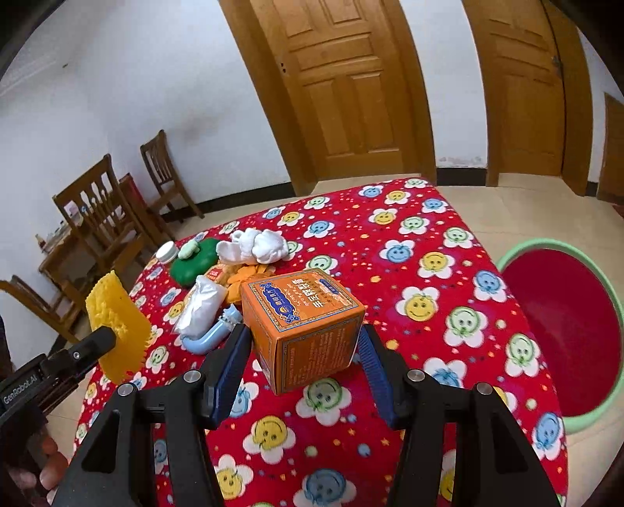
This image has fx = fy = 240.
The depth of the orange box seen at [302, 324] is 0.098 m.
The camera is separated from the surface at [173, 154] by 1.681 m.
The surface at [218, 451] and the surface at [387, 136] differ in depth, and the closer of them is the surface at [218, 451].
